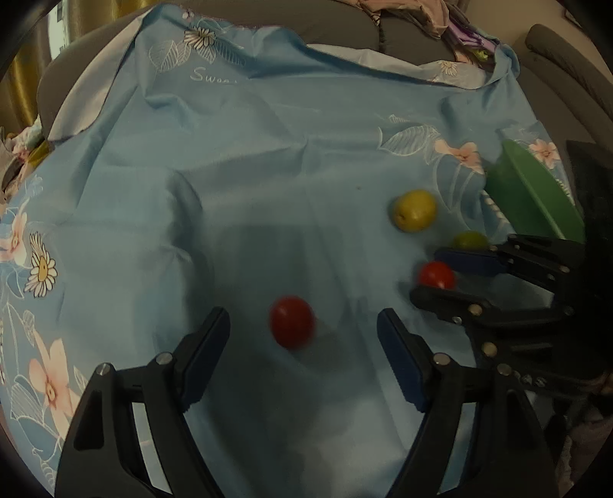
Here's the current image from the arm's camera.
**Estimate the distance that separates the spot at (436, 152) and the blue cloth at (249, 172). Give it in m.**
0.205 metres

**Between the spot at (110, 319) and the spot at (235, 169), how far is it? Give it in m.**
0.145 metres

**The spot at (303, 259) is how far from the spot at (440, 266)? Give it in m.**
0.099 metres

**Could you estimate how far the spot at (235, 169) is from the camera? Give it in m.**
0.169 metres

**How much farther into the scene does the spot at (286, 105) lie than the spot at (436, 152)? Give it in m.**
0.037 metres

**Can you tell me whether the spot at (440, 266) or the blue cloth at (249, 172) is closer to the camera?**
the spot at (440, 266)

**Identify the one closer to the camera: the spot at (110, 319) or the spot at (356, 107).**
the spot at (110, 319)

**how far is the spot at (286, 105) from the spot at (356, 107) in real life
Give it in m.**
0.106 metres

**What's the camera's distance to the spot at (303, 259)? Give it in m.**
0.162 metres

